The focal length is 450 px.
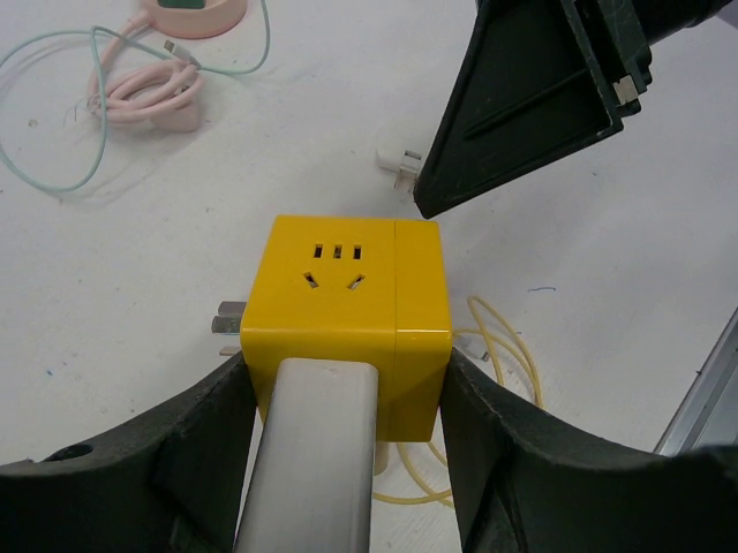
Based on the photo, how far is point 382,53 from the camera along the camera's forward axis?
0.44 metres

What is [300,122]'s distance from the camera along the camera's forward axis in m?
0.40

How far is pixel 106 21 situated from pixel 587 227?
19.08 inches

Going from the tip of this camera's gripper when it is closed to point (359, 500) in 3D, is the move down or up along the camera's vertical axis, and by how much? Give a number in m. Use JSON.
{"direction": "down", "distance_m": 0.022}

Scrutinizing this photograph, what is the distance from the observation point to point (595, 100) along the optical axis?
15.6 cm

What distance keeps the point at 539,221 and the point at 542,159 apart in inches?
9.29

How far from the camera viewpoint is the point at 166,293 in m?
0.33

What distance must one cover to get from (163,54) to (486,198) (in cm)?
32.4

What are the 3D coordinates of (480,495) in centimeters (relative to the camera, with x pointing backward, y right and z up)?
(-10.0, 2.3, -4.8)

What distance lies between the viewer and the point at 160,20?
412 millimetres

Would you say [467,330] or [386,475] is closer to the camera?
[386,475]

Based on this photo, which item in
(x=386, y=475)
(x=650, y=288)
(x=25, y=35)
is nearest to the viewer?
(x=386, y=475)

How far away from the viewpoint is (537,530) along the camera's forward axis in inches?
2.62

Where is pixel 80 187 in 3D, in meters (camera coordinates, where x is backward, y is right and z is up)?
(-0.340, -0.226, 0.071)

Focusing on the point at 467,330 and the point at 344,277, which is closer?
the point at 344,277

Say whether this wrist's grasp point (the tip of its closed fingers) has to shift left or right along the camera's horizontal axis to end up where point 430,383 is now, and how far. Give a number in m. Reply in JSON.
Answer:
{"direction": "right", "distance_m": 0.024}

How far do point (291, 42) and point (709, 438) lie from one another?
493 mm

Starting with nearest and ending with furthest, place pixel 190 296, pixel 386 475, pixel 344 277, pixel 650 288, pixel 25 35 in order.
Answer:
1. pixel 344 277
2. pixel 386 475
3. pixel 190 296
4. pixel 650 288
5. pixel 25 35

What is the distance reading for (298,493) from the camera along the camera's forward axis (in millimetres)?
94

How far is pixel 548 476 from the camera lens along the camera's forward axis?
2.46 inches

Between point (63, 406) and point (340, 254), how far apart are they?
0.858 feet

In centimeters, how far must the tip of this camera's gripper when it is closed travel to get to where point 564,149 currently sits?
10.5

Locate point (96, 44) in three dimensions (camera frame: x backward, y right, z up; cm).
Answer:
(-41.0, -25.9, 21.8)

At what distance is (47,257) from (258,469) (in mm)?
323

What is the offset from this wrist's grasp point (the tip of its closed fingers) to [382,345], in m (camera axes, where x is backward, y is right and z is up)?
(0.028, 0.010, 0.007)

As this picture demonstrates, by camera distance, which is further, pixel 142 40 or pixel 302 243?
pixel 142 40

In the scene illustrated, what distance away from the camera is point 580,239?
38.6cm
